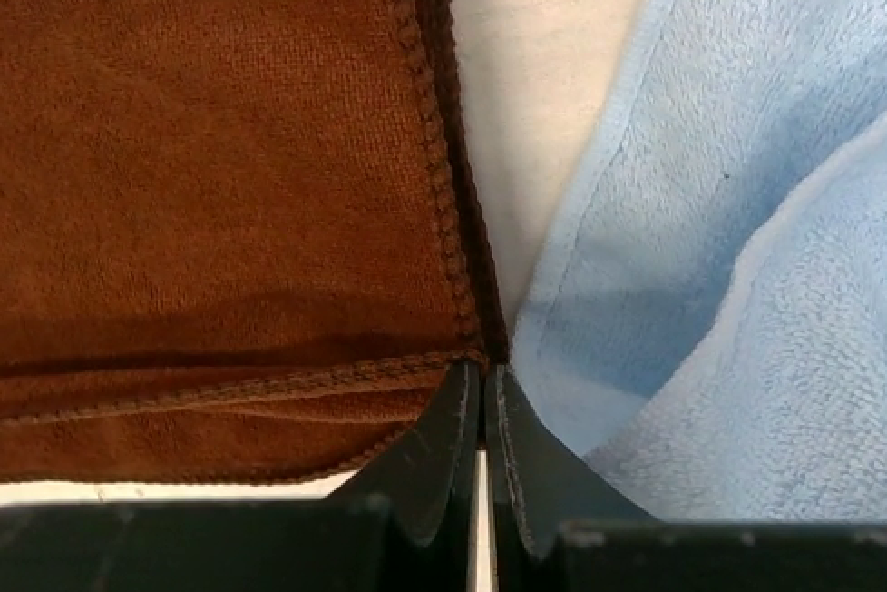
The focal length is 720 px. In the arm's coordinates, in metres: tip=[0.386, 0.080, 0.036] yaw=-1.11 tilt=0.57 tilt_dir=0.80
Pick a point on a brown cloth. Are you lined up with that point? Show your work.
Brown cloth: at (191, 253)
Going straight down, the gripper lands at: (501, 344)
Gap right in the image: about -0.078 m
Gap up in the image: about 0.018 m
Image right, in the arm's axes = (cos(yaw), sin(yaw)) = (cos(-1.11), sin(-1.11)) = (0.445, -0.896)
Image up, in the arm's axes = (-sin(yaw), cos(yaw)) = (0.896, 0.445)
Move = gap right * image right + gap up * image up = -0.078 * (0.445, -0.896) + 0.018 * (0.896, 0.445) = (-0.019, 0.078) m
New position = tip + move = (0.386, 0.080) + (-0.019, 0.078) = (0.367, 0.158) m
Distance to move = sqrt((-0.019)^2 + 0.078^2) = 0.080 m
Lined up (within 0.02 m)? 0.080 >= 0.02, so no
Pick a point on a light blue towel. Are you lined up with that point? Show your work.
Light blue towel: at (788, 316)
Going straight down, the gripper lands at: (501, 344)
Gap right in the image: about 0.058 m
Gap up in the image: about 0.019 m
Image right, in the arm's axes = (cos(yaw), sin(yaw)) = (cos(-1.11), sin(-1.11)) = (0.445, -0.896)
Image up, in the arm's axes = (-sin(yaw), cos(yaw)) = (0.896, 0.445)
Move = gap right * image right + gap up * image up = 0.058 * (0.445, -0.896) + 0.019 * (0.896, 0.445) = (0.043, -0.044) m
New position = tip + move = (0.386, 0.080) + (0.043, -0.044) = (0.429, 0.036) m
Distance to move = sqrt(0.043^2 + (-0.044)^2) = 0.062 m
Lined up (within 0.02 m)? 0.062 >= 0.02, so no
